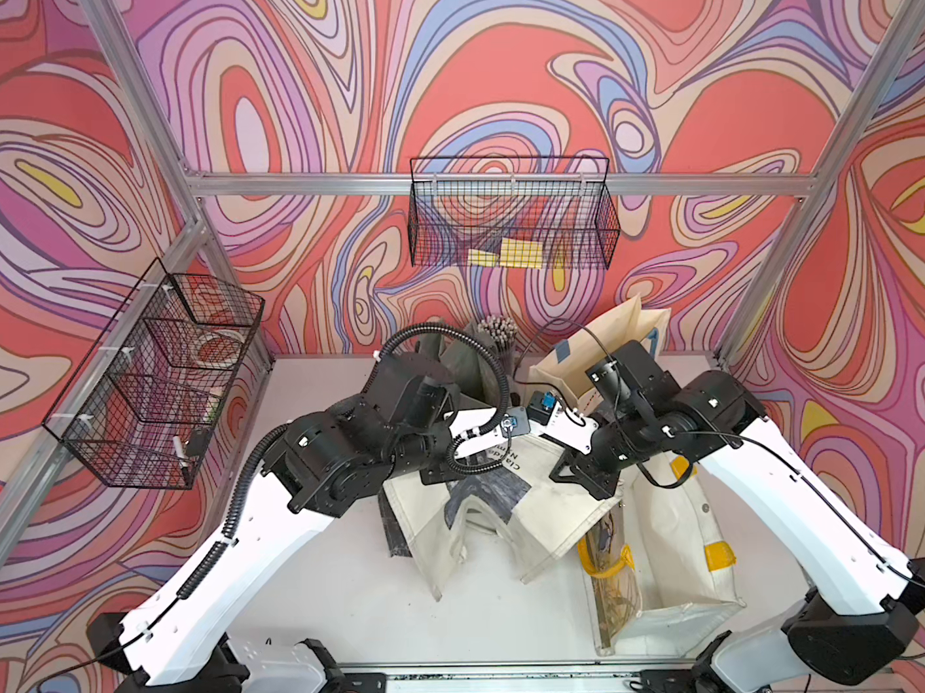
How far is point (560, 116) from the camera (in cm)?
85.9
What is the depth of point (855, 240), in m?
0.843
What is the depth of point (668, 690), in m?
0.750
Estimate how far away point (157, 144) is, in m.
0.832
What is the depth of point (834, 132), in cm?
85.5
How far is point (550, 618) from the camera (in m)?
0.828
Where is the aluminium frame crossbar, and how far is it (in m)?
(417, 186), 0.896 m
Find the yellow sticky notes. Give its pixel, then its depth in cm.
(516, 252), 93.7 cm
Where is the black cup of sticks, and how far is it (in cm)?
(499, 331), 101.9 cm
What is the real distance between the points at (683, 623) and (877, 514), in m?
0.419
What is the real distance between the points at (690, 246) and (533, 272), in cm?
34.2
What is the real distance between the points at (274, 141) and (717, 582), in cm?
102.6
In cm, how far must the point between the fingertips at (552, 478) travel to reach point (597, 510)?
7.4
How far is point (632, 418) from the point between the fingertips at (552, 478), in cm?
17.4
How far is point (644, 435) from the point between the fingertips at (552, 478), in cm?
21.1
